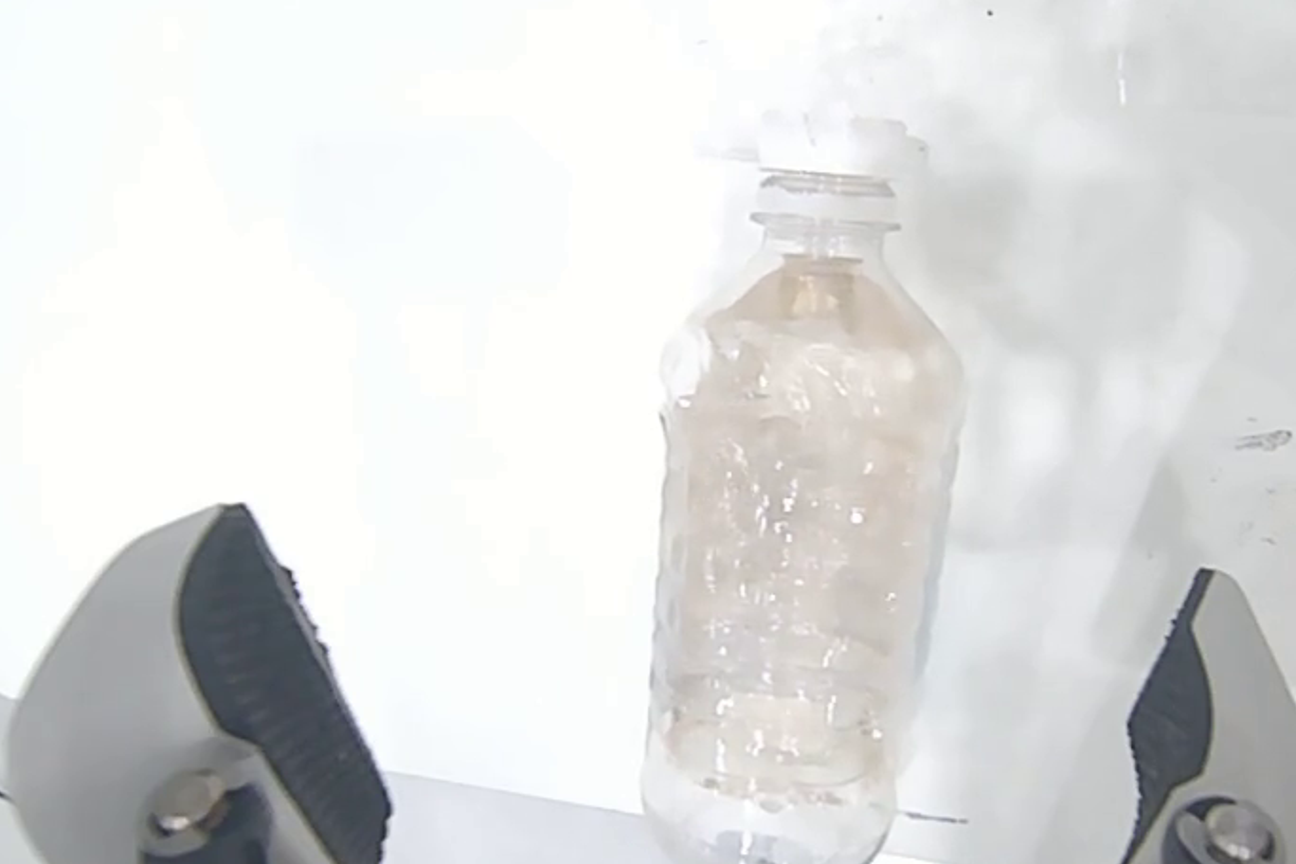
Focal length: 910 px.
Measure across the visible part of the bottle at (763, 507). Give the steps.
Real size ≈ 6.2 cm
Edges: (664, 502), (944, 517)
Size in the image = √((944 - 664)² + (517 - 502)²) = 280 px
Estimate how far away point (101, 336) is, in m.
0.264
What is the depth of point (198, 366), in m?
0.263
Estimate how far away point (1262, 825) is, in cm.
8.6
